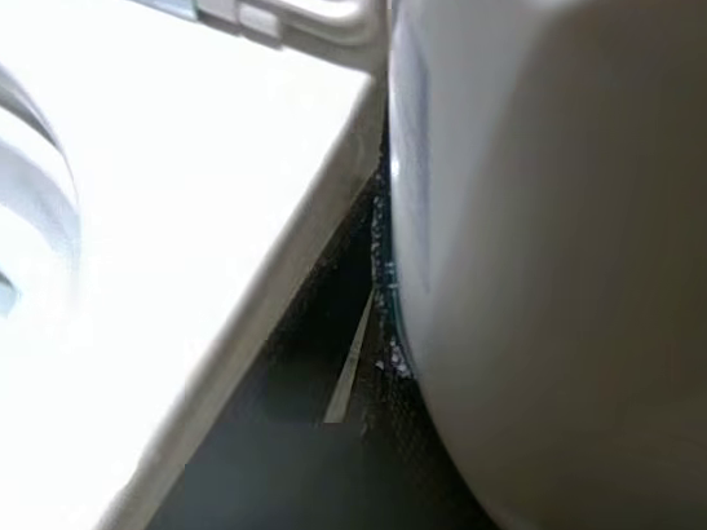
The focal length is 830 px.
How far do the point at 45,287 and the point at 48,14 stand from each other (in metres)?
0.163

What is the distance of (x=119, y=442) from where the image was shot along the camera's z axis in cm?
38.9

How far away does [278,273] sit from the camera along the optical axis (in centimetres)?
41.9

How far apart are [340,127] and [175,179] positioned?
8.2 cm

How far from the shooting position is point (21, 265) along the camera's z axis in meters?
0.535

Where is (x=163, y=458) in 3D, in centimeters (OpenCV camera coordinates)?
(-8.0, 8.4, 39.1)

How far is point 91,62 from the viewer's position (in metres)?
0.422

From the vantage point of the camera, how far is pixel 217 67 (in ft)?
1.406

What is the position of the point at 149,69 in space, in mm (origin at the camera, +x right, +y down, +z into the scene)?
(-96, -95, 425)

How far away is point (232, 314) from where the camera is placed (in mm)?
403

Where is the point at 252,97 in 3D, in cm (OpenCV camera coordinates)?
(-4.8, -8.3, 42.7)

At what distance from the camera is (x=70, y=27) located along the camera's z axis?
425 mm

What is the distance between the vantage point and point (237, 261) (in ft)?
1.337

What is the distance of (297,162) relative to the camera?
421mm
